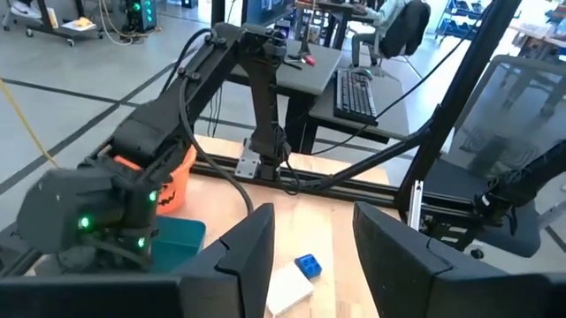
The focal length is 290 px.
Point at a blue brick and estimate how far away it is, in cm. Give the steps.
Pixel: (307, 264)
Opposite edges: (302, 256), (315, 276)
Size in pixels = sqrt((315 - 302)^2 + (276 - 256)^2) = 24 px
True size ≈ 4.4 cm
Distance = focal length * true size / size in pixels = 290 * 4.4 / 24 = 53.2 cm
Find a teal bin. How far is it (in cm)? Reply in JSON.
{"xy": [178, 243], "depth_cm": 56.3}
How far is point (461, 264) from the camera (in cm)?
6.0
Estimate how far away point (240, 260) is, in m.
0.064
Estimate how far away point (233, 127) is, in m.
2.549
